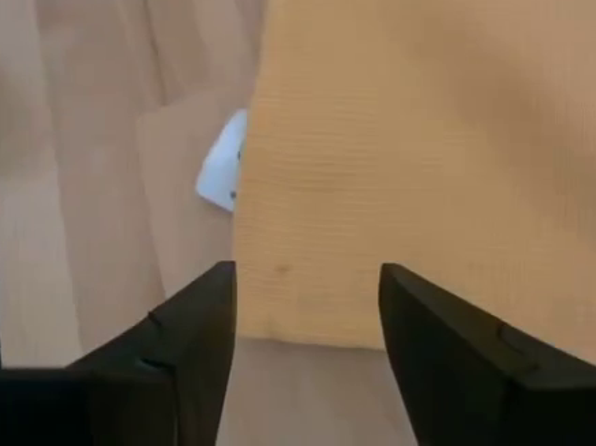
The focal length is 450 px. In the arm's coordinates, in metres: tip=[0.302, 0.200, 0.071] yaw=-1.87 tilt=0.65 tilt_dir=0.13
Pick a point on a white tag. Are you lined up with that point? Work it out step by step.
White tag: pixel (224, 177)
Spot straight below the gripper: (352, 290)
Offset right in the image ≈ -0.056 m
Offset up in the image ≈ 0.051 m
Image right, in the arm's axes = (cos(yaw), sin(yaw)) = (cos(-1.87), sin(-1.87)) = (-0.295, -0.956)
Image up, in the arm's axes = (-sin(yaw), cos(yaw)) = (0.956, -0.295)
Move = offset right × image right + offset up × image up = -0.056 × (-0.295, -0.956) + 0.051 × (0.956, -0.295) = (0.065, 0.038) m
New position = tip + move = (0.302, 0.200) + (0.065, 0.038) = (0.367, 0.238) m
Distance to move = √(0.065² + 0.038²) = 0.075 m
Lined up (within 0.02 m)? 0.075 ≥ 0.02, so no
